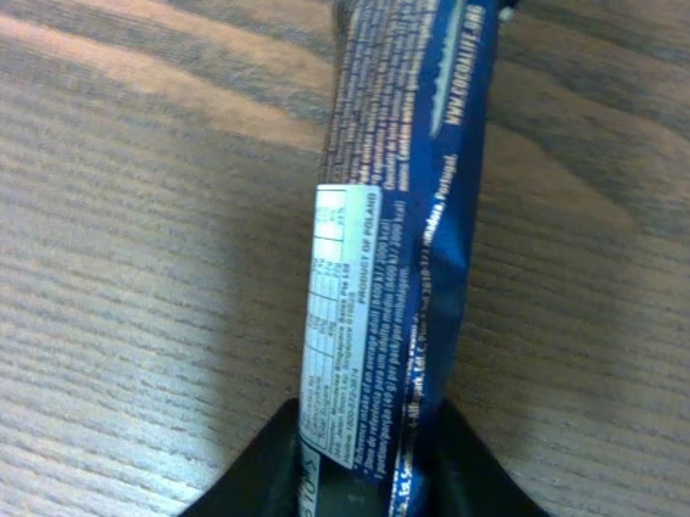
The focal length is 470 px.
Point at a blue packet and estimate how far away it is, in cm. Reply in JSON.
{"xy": [396, 201], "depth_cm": 6.8}
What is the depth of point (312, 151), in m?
0.097
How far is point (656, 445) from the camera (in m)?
0.097
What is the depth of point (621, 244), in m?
0.095
